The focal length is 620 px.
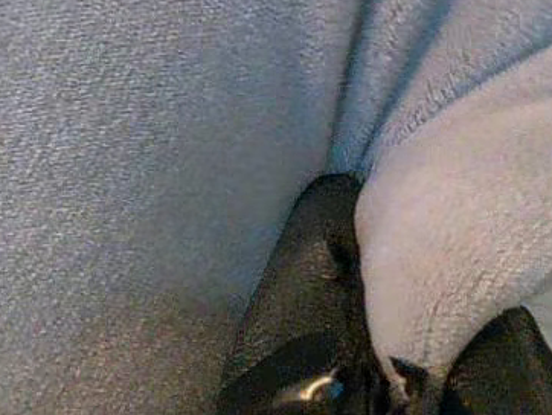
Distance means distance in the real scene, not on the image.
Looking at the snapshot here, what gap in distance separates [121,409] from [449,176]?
4.6 centimetres

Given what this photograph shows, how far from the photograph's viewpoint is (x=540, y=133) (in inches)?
2.55

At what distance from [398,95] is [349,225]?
1.9 cm

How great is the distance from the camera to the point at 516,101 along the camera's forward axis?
2.73 inches

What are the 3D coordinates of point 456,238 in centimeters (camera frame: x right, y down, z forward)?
(1.8, 0.3, 6.2)

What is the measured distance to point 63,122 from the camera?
0.227 feet

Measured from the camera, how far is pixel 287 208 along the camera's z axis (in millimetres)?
85

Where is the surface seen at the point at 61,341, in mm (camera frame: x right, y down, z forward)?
(-24, 15, 72)

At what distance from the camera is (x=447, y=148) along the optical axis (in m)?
0.071

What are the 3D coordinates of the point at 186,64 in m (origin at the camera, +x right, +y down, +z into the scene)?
(-0.010, -0.017, 0.073)

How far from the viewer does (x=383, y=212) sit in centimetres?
7.2

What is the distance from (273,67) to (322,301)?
3.1 cm

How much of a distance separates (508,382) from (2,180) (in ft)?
0.184

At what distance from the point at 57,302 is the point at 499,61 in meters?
0.059

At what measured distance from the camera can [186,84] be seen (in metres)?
0.073

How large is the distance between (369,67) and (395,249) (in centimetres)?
2.7

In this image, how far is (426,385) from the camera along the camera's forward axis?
0.063 m

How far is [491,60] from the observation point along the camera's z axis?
0.242 feet
